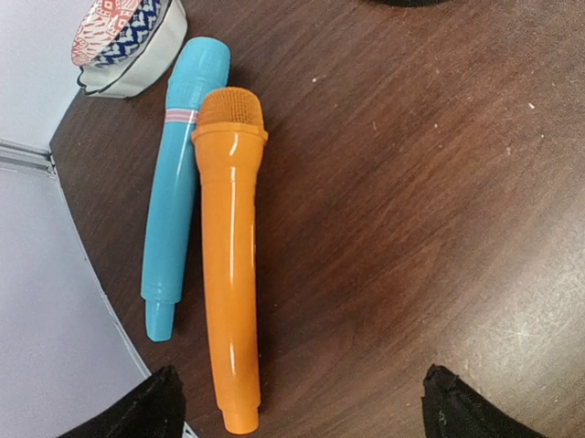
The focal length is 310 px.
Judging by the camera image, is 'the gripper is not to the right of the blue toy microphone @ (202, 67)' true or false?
False.
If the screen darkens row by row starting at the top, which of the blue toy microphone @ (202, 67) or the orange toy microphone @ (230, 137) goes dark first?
The blue toy microphone.
